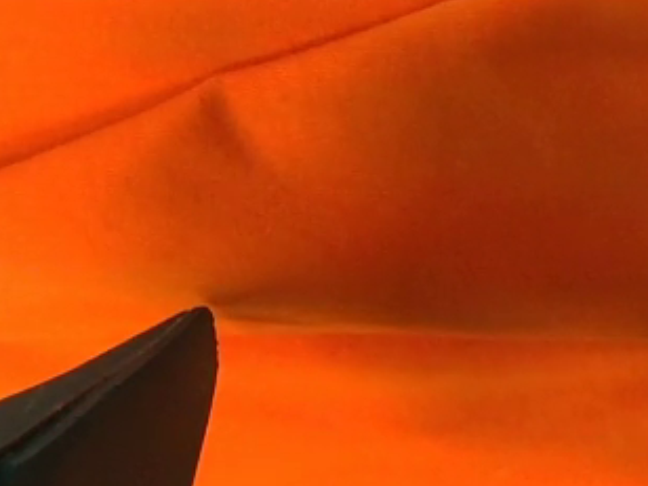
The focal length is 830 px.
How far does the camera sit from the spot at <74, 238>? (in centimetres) 16.3
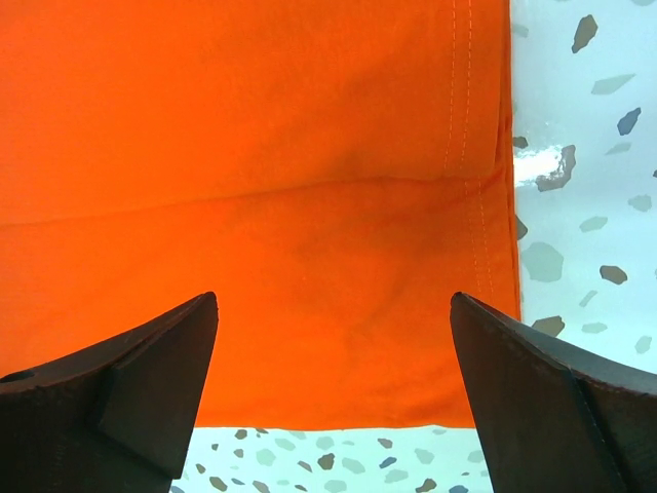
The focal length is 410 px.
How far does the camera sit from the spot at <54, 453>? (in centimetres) 6.4
